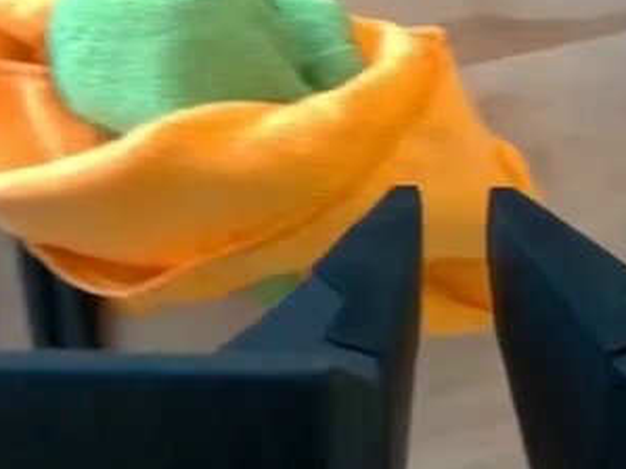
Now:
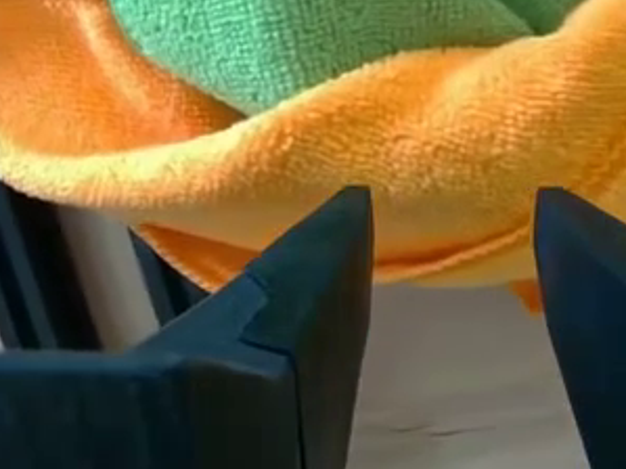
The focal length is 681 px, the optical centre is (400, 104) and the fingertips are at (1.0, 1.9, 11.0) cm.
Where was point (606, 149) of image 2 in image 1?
[364, 158]
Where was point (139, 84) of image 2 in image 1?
[57, 131]
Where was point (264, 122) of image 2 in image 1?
[151, 132]
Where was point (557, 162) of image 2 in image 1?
[334, 163]
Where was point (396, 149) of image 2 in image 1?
[232, 149]
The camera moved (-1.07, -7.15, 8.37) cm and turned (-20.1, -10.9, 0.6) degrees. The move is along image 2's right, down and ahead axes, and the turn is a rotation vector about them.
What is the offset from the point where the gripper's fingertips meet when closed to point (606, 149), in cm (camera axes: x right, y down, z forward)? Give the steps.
Match in image 1: (364, 158)
Lens distortion: small
Corrected for the turn = (364, 158) rotated by (20.1, 10.9, -0.6) degrees = (496, -87)
Parallax in y = -87 - 149 = -236 px
Pixels from centre = -87 - 104 = -191 px
Depth = (focal length × move down - pixels from centre × move ahead) / parallax = (681 × (-7.15) - (-191) × 8.37) / (-236) = (-4869.15 - (-1598.67)) / (-236) = -3270.48 / (-236) = 13.9 cm
Right of the camera = (x - centre x) × depth / focal length = (606 - 400) × 13.9 / 681 = 4.2 cm
Down from the camera = (y - centre y) × depth / focal length = (149 - 104) × 13.9 / 681 = 0.9 cm
Offset = (right, down, depth) - fingertips = (4.2, 0.9, 13.9) - (1.0, 1.9, 11.0) = (3.2, -1.0, 2.9) cm
Is that point where the fingertips would close? no
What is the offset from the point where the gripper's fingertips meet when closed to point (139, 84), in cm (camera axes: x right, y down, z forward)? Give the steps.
Match in image 1: (57, 131)
Lens distortion: small
Corrected for the turn = (57, 131) rotated by (20.1, 10.9, -0.6) degrees = (195, -106)
Parallax in y = -106 - 84 = -190 px
Pixels from centre = -106 - 104 = -210 px
Depth = (focal length × move down - pixels from centre × move ahead) / parallax = (681 × (-7.15) - (-210) × 8.37) / (-190) = (-4869.15 - (-1757.7)) / (-190) = -3111.45 / (-190) = 16.4 cm
Right of the camera = (x - centre x) × depth / focal length = (139 - 400) × 16.4 / 681 = -6.3 cm
Down from the camera = (y - centre y) × depth / focal length = (84 - 104) × 16.4 / 681 = -0.5 cm
Offset = (right, down, depth) - fingertips = (-6.3, -0.5, 16.4) - (1.0, 1.9, 11.0) = (-7.3, -2.4, 5.4) cm
Is that point where the fingertips would close? no
